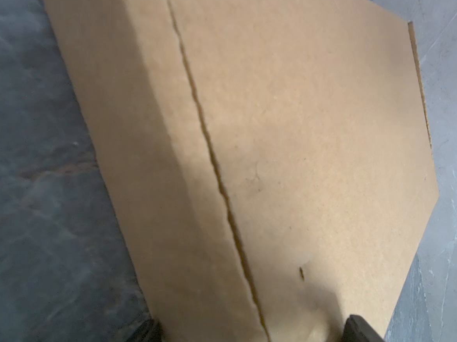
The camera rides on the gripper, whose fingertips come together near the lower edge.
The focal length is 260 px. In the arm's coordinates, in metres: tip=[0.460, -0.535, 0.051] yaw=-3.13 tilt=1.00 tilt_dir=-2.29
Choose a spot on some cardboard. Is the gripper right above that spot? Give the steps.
Cardboard: at (246, 76)
Going straight down, the gripper lands at: (250, 337)
Error right in the picture ≈ -0.034 m
Error up in the picture ≈ 0.067 m
Picture right, in the arm's axes = (cos(yaw), sin(yaw)) = (cos(-3.13), sin(-3.13)) = (-1.000, -0.012)
Picture up, in the arm's axes = (-sin(yaw), cos(yaw)) = (0.012, -1.000)
Move = error right · picture right + error up · picture up = -0.034 · (-1.000, -0.012) + 0.067 · (0.012, -1.000) = (0.035, -0.067) m
New position = tip + move = (0.460, -0.535) + (0.035, -0.067) = (0.495, -0.602) m
Length of the move = √(0.035² + (-0.067)²) = 0.076 m
Lined up (within 0.02 m)? 0.076 ≥ 0.02, so no
